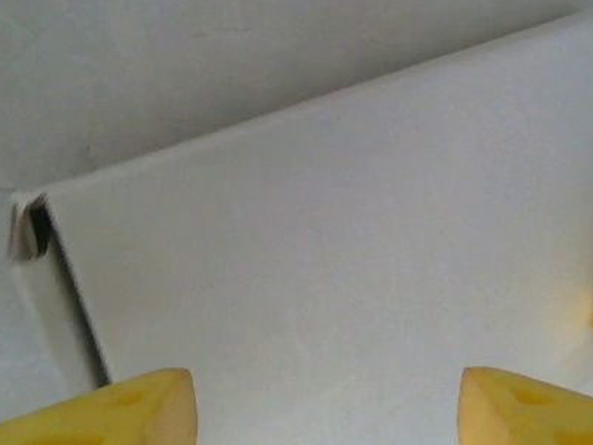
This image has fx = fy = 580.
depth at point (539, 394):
79 mm
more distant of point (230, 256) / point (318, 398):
Point (318, 398)
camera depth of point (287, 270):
136 mm
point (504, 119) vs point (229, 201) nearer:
Point (229, 201)
